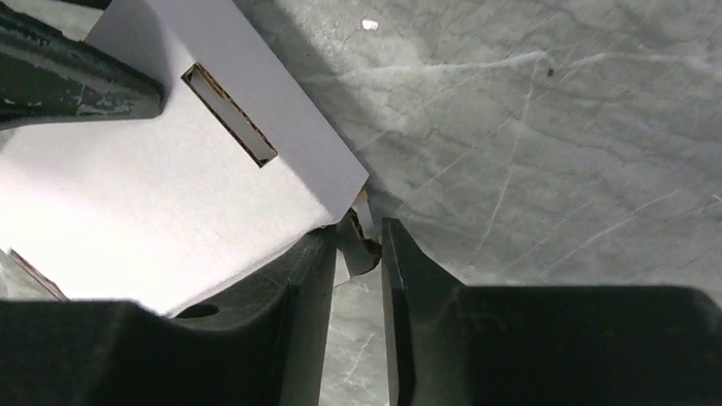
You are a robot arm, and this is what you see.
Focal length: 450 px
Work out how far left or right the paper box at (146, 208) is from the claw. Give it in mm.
left by 65
